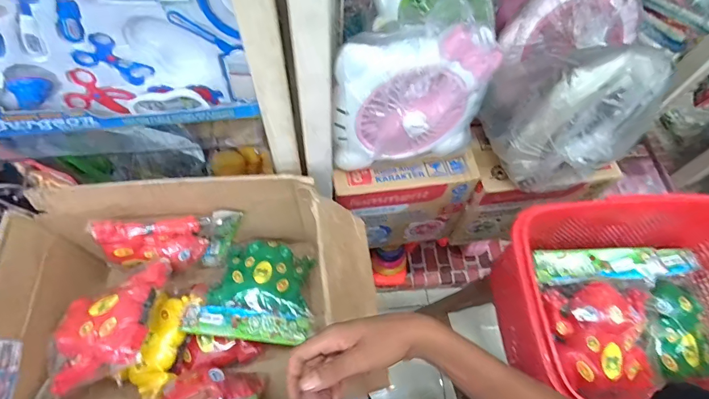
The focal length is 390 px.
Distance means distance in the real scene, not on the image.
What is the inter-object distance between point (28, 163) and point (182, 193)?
0.32 metres

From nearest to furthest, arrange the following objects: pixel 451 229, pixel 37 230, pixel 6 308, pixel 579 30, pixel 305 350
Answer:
pixel 305 350
pixel 6 308
pixel 37 230
pixel 579 30
pixel 451 229

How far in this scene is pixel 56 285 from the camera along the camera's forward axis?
0.58 metres

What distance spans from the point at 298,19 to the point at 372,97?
215 millimetres

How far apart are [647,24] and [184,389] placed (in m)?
1.39

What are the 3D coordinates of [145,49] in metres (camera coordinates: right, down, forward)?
(-0.260, -0.187, 0.486)

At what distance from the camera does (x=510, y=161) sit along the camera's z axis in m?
0.66

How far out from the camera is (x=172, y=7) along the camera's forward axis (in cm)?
43.9

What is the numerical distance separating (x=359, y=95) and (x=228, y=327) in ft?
1.29

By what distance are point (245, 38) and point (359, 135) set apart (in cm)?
27.8

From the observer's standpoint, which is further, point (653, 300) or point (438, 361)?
point (653, 300)

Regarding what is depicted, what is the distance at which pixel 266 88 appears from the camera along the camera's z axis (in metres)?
0.46

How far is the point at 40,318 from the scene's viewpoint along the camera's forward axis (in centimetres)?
55.3

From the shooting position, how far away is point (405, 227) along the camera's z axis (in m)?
0.86

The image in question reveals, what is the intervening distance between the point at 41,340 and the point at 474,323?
959 millimetres

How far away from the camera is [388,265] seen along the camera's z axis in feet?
4.07

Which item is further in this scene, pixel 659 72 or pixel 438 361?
pixel 659 72

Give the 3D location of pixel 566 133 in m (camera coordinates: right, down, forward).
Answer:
(0.316, -0.098, 0.584)

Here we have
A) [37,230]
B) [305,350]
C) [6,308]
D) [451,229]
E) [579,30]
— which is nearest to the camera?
[305,350]

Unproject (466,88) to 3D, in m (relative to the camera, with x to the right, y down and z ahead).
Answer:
(0.172, -0.171, 0.601)

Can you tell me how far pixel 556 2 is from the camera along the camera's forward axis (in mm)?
636

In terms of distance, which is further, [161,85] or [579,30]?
[579,30]

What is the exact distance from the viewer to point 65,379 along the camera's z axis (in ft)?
1.70
